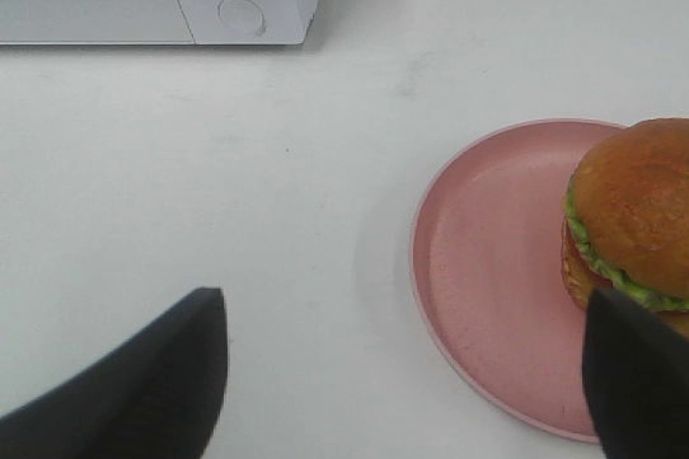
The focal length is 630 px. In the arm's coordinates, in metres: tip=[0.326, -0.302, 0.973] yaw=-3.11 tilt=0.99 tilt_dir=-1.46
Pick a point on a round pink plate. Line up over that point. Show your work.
Round pink plate: at (490, 266)
Where the gripper would land: below the picture
Error right in the picture ≈ 0.030 m
Error up in the picture ≈ 0.134 m
Picture right, in the arm's axes = (cos(yaw), sin(yaw)) = (cos(-3.11), sin(-3.11)) = (-1.000, -0.032)
Picture up, in the arm's axes = (-sin(yaw), cos(yaw)) = (0.032, -1.000)
Move = error right · picture right + error up · picture up = 0.030 · (-1.000, -0.032) + 0.134 · (0.032, -1.000) = (-0.026, -0.135) m
Goal = tip + move = (0.326, -0.302) + (-0.026, -0.135) = (0.300, -0.437) m
Distance to move = √((-0.026)² + (-0.135)²) = 0.137 m
Lined up already (within 0.02 m)? 0.137 ≥ 0.02, so no
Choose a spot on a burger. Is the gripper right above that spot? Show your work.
Burger: at (675, 221)
Where the gripper would land: below the picture
Error right in the picture ≈ 0.114 m
Error up in the picture ≈ 0.108 m
Picture right, in the arm's axes = (cos(yaw), sin(yaw)) = (cos(-3.11), sin(-3.11)) = (-1.000, -0.032)
Picture up, in the arm's axes = (-sin(yaw), cos(yaw)) = (0.032, -1.000)
Move = error right · picture right + error up · picture up = 0.114 · (-1.000, -0.032) + 0.108 · (0.032, -1.000) = (-0.111, -0.112) m
Goal = tip + move = (0.326, -0.302) + (-0.111, -0.112) = (0.215, -0.414) m
Distance to move = √((-0.111)² + (-0.112)²) = 0.158 m
Lined up (within 0.02 m)? 0.158 ≥ 0.02, so no
